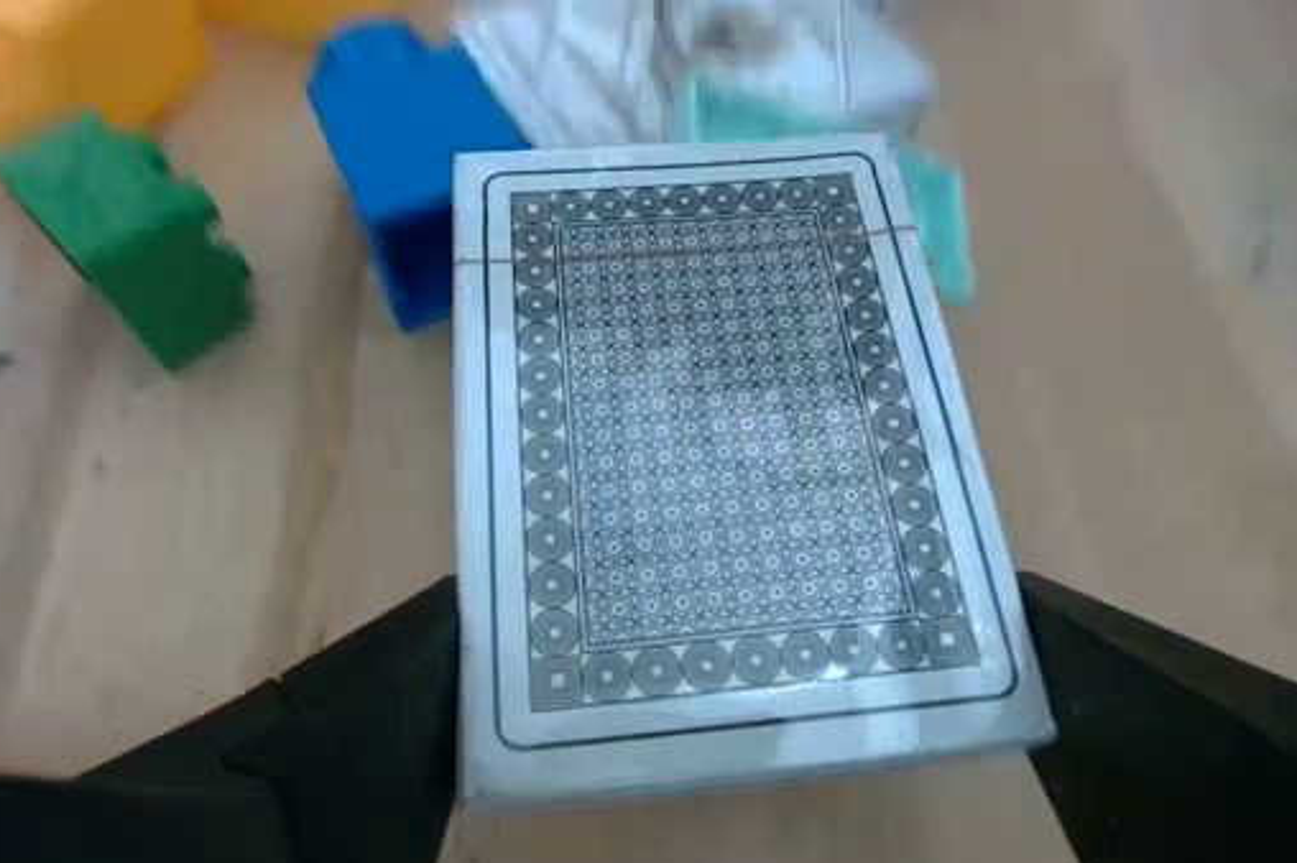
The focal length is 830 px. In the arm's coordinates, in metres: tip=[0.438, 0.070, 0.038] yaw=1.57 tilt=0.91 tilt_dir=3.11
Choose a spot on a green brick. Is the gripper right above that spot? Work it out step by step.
Green brick: at (128, 218)
Spot straight below the gripper: (739, 602)
Error right in the picture: about -0.097 m
Error up in the picture: about 0.063 m
Picture right, in the arm's axes = (cos(yaw), sin(yaw)) = (cos(1.57), sin(1.57)) = (0.001, 1.000)
Picture up, in the arm's axes = (-sin(yaw), cos(yaw)) = (-1.000, 0.001)
Move = error right * picture right + error up * picture up = -0.097 * (0.001, 1.000) + 0.063 * (-1.000, 0.001) = (-0.063, -0.097) m
Goal = tip + move = (0.438, 0.070) + (-0.063, -0.097) = (0.375, -0.027) m
Distance to move = sqrt((-0.063)^2 + (-0.097)^2) = 0.116 m
Lined up (within 0.02 m)? 0.116 >= 0.02, so no
